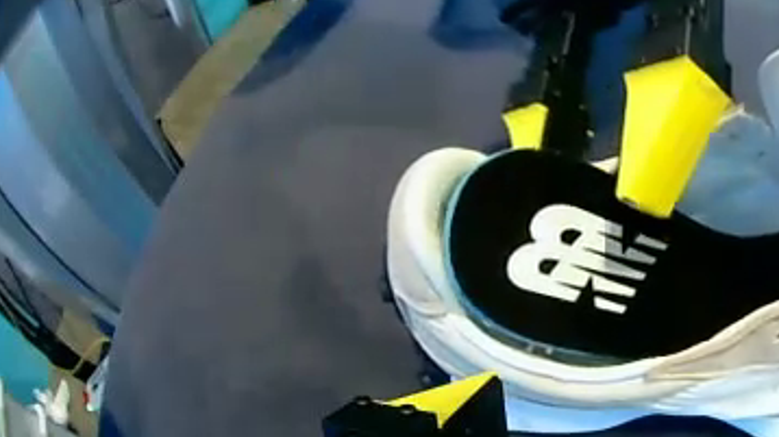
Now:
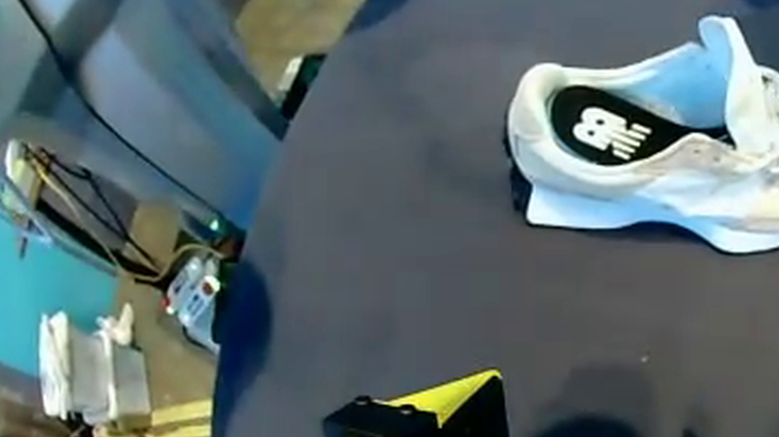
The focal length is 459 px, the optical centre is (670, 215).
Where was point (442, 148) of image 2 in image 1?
[321, 285]
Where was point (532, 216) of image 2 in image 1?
hidden
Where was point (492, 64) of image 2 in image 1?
[398, 150]
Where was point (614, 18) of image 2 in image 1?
hidden
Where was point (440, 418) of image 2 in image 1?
on the gripper
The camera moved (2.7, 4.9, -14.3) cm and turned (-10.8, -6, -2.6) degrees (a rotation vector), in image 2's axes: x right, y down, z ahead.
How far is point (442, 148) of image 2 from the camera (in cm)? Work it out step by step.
Same point in image 1: (321, 285)
Lens distortion: too large to triangulate
Depth ≈ 36.2 cm
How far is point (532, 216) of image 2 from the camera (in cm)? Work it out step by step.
Same point in image 1: hidden, so can't triangulate
Depth ≈ 33.8 cm
